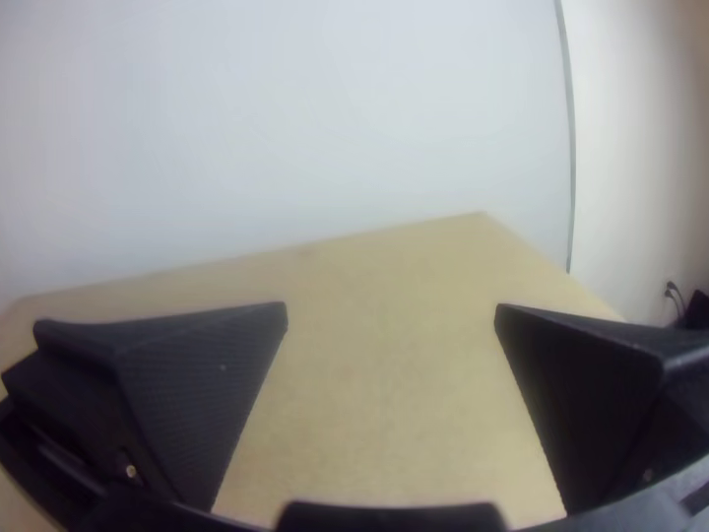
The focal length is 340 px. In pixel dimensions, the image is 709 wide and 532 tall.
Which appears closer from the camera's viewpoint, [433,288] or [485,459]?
[485,459]

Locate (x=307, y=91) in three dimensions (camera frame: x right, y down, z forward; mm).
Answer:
(-94, -320, 565)

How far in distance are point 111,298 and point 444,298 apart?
572 millimetres

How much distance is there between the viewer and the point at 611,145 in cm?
62.9

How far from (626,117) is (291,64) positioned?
822mm

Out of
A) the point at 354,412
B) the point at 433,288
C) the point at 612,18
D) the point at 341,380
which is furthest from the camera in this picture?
the point at 612,18

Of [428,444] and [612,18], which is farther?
[612,18]

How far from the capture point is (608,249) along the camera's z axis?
2.504 ft

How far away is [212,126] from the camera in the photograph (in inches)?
22.84

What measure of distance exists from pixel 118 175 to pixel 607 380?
0.829 meters

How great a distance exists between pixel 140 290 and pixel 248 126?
1.199 feet

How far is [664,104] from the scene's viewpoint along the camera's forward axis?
1.870ft

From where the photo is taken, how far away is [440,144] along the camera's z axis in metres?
0.622

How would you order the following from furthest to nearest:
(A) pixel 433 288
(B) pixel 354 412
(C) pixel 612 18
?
1. (C) pixel 612 18
2. (A) pixel 433 288
3. (B) pixel 354 412

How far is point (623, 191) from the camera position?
0.687 m

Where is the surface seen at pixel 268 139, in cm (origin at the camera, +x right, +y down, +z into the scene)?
(-17.0, -23.6, 60.0)

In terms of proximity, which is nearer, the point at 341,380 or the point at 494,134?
the point at 341,380

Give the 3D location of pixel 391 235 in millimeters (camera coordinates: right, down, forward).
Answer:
(59, -48, 536)

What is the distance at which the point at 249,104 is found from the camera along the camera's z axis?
0.568 m

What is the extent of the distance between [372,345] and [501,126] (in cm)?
54.8

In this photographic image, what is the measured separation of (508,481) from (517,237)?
35.6 centimetres

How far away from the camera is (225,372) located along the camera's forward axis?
0.075 meters

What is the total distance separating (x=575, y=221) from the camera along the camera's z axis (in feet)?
2.350
